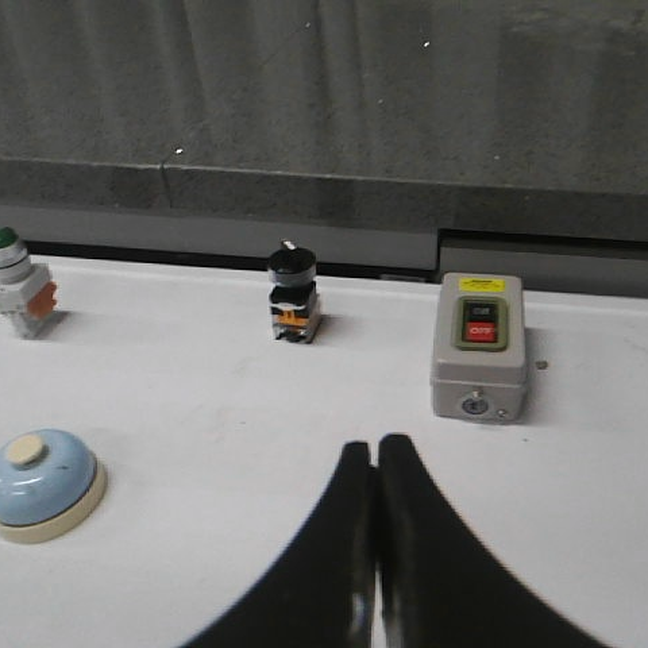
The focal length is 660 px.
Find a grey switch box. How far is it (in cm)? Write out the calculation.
Position in the image: (478, 377)
Endpoints: (434, 344), (524, 350)
Size in pixels = √((524 - 434)² + (350 - 344)²) = 90 px
True size ≈ 5.6 cm
Distance from the camera = focal length · true size / size in pixels = 660 · 5.6 / 90 = 41.1 cm
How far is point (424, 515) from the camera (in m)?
0.086
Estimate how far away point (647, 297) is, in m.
0.540
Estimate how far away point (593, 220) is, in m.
0.491
